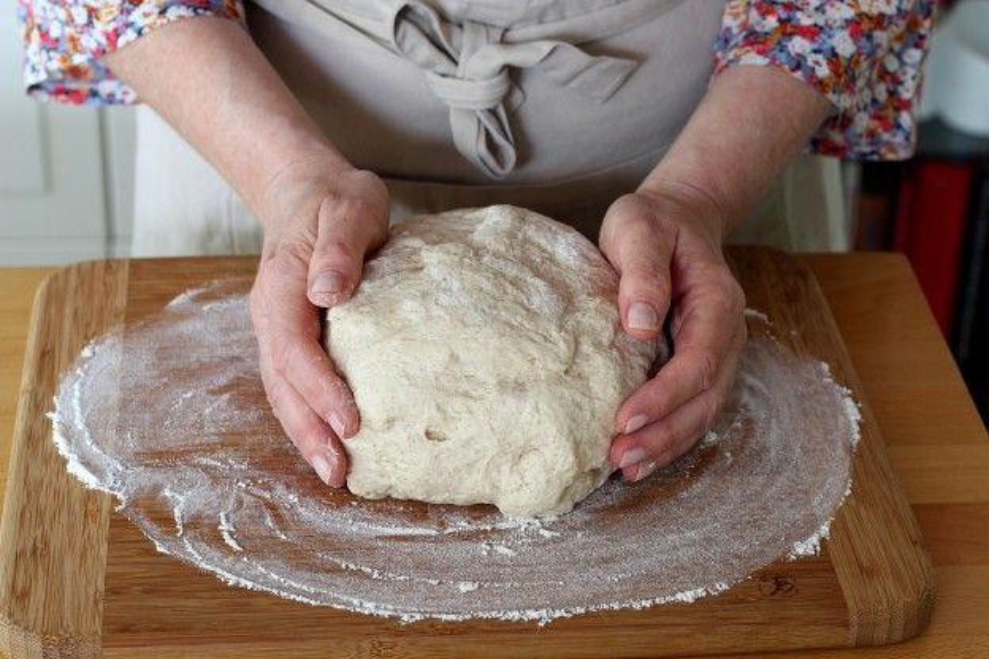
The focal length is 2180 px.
<question>Edge to edge, how wide is the dough ball? Round it. Don't use digits.</question>
<answer>seventeen centimetres</answer>
